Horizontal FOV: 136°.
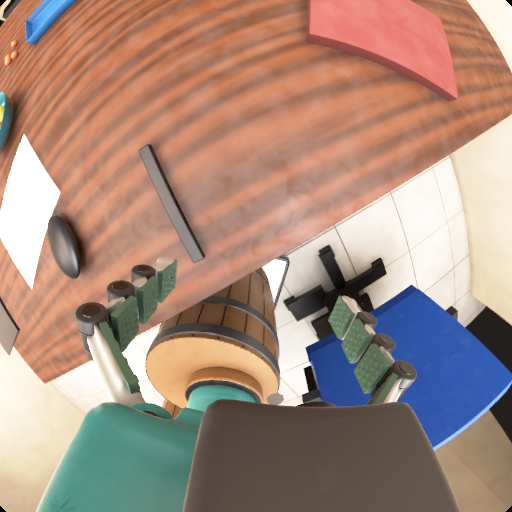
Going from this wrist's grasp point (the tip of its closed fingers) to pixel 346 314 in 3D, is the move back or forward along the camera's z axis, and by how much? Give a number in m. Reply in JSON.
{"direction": "back", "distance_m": 0.019}

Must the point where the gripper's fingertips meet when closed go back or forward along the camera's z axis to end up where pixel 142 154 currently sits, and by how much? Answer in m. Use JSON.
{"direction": "forward", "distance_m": 0.094}

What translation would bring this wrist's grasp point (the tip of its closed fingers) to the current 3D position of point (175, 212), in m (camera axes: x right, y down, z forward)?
(-0.107, -0.083, 0.121)

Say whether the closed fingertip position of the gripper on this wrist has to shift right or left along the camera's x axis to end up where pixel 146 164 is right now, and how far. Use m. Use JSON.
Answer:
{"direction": "left", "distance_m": 0.148}

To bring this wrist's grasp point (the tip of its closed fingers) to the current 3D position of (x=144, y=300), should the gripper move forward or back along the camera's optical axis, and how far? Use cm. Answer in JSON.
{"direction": "back", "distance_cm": 4.9}

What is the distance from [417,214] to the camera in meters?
1.051

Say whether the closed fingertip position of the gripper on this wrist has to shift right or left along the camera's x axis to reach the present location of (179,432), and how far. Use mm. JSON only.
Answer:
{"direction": "left", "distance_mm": 16}

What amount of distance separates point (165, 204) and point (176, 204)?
16 millimetres

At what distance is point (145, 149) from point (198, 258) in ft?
0.557

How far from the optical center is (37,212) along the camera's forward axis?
0.881 feet

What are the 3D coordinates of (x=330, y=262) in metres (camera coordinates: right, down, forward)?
(0.392, 0.034, 1.090)

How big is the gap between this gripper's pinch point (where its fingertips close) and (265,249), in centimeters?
15.3

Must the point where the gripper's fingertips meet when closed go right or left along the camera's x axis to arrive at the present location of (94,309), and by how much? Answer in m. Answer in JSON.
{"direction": "left", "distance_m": 0.067}

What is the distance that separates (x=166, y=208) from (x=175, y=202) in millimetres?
15

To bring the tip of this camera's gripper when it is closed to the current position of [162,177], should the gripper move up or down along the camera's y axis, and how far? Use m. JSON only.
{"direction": "up", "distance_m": 0.129}

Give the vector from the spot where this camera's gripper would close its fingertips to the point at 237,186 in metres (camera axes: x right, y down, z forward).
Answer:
(-0.025, -0.116, 0.122)

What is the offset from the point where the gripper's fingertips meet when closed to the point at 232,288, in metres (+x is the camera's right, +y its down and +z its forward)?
(-0.071, 0.071, 0.484)

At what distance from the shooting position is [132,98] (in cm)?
22.2

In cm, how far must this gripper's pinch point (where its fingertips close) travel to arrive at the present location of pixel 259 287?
59.6

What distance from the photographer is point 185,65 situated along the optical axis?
209 millimetres
